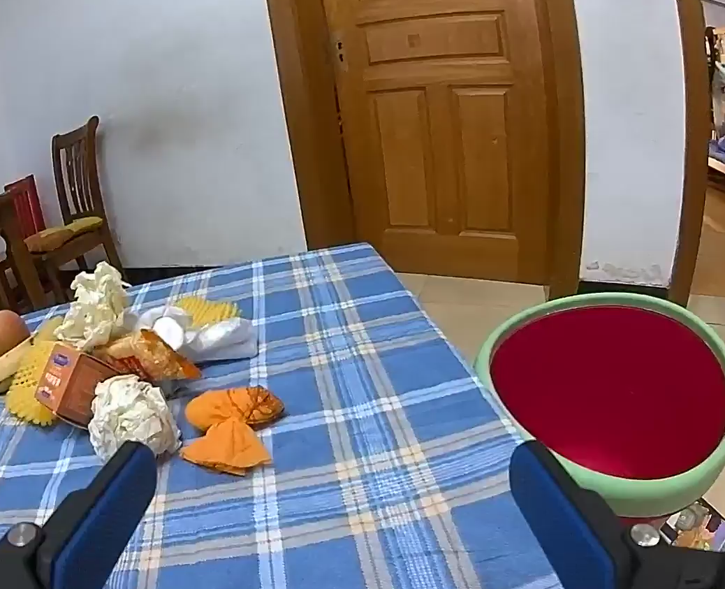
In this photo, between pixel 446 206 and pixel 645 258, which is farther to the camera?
pixel 446 206

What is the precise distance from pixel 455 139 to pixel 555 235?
498mm

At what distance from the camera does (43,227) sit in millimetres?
1932

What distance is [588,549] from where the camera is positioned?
63mm

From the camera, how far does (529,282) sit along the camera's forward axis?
1.605 meters

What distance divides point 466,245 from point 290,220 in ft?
2.247

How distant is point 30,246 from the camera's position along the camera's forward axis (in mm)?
1472

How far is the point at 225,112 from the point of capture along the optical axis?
1.450m

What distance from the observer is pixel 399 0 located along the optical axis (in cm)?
129.8

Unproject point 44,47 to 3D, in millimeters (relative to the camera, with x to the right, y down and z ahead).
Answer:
(-1603, -1338, 1486)

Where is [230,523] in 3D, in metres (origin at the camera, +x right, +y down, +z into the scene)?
(-0.067, 0.119, 0.192)

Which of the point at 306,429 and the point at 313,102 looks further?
the point at 313,102

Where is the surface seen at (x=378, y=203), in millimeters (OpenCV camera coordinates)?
(66, -366, 1706)

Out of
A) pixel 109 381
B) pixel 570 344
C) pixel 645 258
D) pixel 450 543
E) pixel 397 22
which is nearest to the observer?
pixel 450 543

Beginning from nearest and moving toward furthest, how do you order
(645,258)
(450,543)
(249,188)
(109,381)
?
(450,543) → (109,381) → (645,258) → (249,188)

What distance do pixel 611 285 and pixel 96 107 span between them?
2.255 m

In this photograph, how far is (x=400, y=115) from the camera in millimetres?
1517

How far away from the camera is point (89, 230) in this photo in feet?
5.279

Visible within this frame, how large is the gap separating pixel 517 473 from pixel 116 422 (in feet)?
0.714

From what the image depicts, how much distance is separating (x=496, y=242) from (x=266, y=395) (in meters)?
1.467

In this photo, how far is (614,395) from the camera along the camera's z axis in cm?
41.5

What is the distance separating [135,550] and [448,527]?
16.3 centimetres

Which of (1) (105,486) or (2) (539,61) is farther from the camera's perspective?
(2) (539,61)
